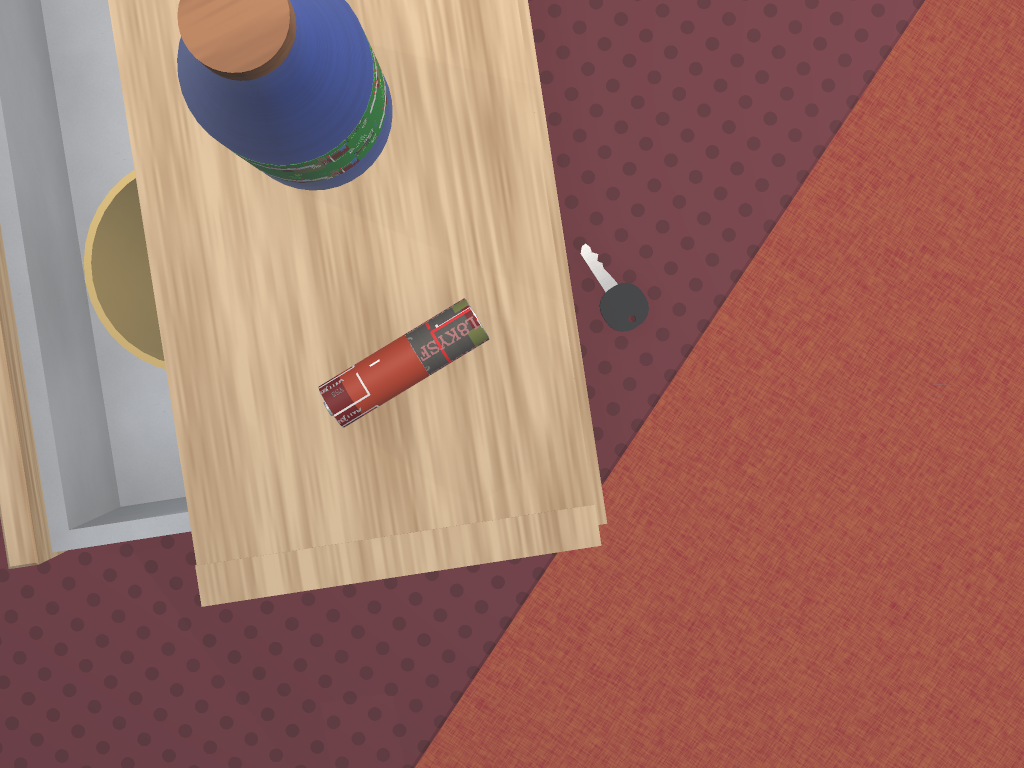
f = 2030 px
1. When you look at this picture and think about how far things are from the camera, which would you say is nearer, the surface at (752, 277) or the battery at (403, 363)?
battery at (403, 363)
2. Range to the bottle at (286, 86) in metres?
0.59
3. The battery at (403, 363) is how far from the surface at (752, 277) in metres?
1.19
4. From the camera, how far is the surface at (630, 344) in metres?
1.11
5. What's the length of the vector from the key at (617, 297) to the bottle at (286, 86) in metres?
0.53
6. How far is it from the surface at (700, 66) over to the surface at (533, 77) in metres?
0.35
